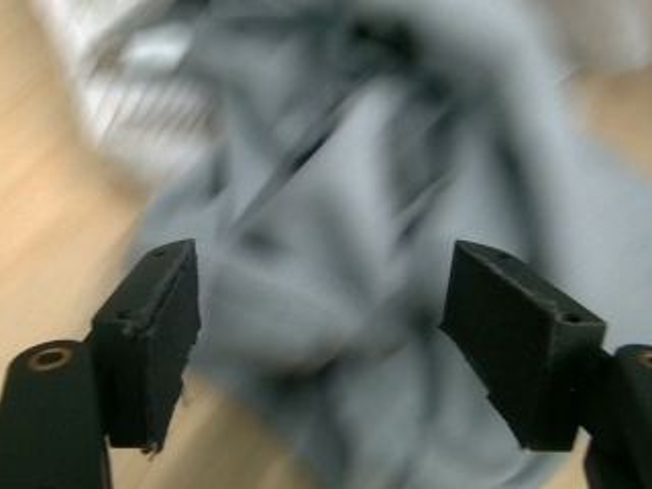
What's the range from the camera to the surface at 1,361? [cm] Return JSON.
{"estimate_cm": 12.9}

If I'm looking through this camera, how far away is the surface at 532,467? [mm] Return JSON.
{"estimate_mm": 143}

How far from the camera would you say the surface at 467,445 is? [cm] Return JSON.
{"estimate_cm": 14.3}

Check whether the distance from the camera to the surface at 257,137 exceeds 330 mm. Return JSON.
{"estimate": false}

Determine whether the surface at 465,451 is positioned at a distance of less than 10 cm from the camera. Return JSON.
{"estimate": false}

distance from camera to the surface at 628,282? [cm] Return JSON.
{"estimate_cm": 18.4}

